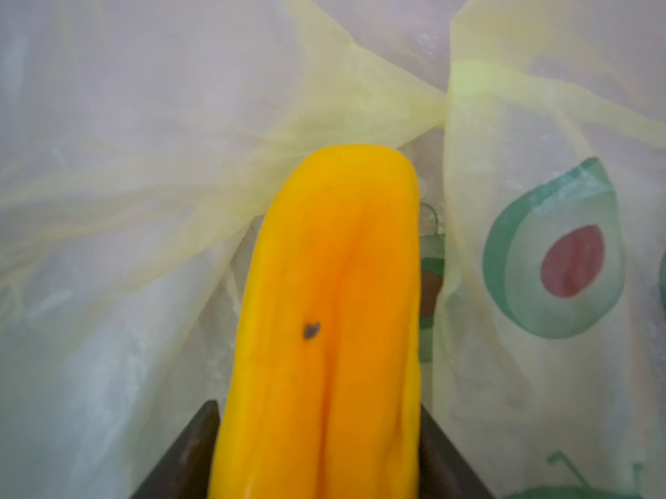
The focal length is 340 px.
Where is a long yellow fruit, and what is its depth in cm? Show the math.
Position in the image: (334, 272)
Opposite edges: (237, 337), (417, 342)
Size in pixels = √((417 - 237)² + (342 - 337)²) = 180 px
True size ≈ 4.2 cm
Depth = focal length · true size / size in pixels = 340 · 4.2 / 180 = 7.9 cm
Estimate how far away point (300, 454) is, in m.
0.07
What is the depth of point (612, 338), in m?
0.11
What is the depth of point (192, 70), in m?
0.17
